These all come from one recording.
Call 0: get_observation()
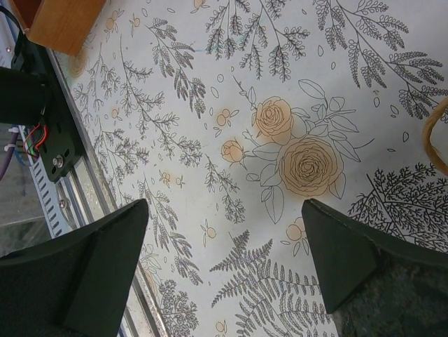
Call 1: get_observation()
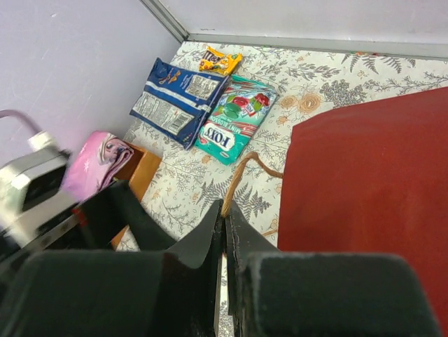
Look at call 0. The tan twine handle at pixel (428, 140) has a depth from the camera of 13.1 centimetres.
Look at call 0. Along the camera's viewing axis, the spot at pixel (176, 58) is 23.3 centimetres out.
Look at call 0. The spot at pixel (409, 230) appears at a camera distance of 14.8 centimetres.
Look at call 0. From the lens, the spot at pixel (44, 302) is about 6.6 centimetres away.
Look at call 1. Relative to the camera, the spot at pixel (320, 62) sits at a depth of 50.1 centimetres.
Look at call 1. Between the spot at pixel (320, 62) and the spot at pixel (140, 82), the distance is 53.4 centimetres.
